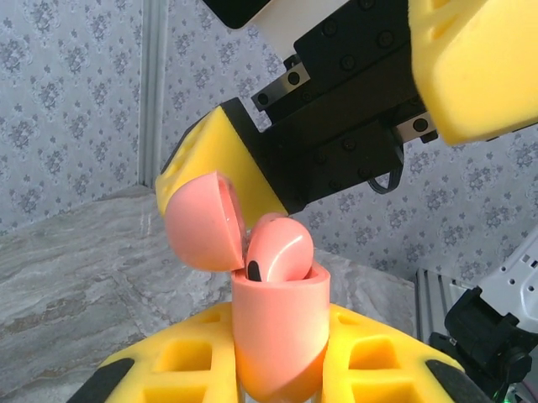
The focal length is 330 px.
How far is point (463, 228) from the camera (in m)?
0.666
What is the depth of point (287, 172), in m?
0.151
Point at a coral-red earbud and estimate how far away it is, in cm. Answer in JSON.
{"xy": [281, 247], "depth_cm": 6.7}
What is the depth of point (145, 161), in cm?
84.6
